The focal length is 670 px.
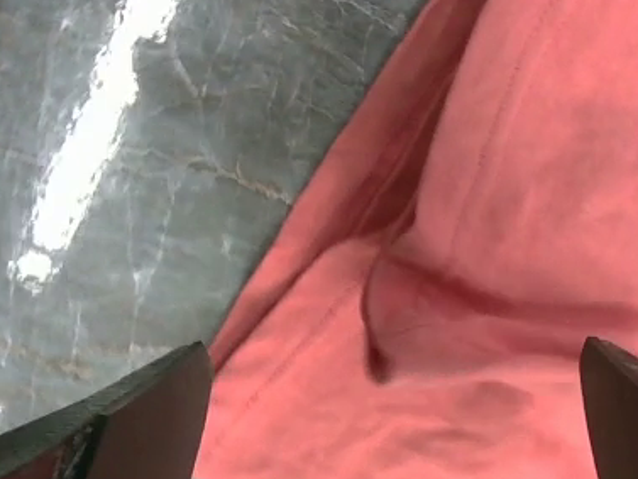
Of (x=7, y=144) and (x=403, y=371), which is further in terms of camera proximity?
(x=403, y=371)

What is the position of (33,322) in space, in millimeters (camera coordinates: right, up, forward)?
(-83, -25, 203)

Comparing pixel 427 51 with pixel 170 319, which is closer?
pixel 427 51

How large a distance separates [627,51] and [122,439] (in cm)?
16.0

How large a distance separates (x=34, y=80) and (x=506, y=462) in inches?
7.44

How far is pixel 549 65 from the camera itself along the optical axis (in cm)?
17.4

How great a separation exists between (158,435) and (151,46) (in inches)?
4.06

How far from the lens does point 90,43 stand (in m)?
0.178

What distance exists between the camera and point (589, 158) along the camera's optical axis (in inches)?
7.28

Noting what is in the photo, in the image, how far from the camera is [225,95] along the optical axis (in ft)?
0.605

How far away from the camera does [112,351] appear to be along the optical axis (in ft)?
0.684

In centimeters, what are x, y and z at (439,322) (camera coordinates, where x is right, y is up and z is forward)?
(3.7, -2.5, 20.0)

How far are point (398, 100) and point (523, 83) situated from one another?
0.034 m

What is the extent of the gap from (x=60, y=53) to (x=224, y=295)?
0.078 m

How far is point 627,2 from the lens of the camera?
0.172 meters

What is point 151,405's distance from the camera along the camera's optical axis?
0.118 meters

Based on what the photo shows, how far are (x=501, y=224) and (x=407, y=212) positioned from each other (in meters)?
0.027

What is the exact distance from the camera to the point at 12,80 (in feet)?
0.589

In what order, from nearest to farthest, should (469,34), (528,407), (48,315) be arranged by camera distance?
(469,34)
(48,315)
(528,407)

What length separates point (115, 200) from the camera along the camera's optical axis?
19.2 cm

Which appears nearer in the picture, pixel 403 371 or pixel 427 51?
pixel 427 51

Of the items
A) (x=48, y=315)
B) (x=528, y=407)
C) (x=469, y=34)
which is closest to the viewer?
(x=469, y=34)

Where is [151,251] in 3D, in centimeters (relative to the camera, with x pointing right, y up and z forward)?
(-4.8, -0.4, 19.8)
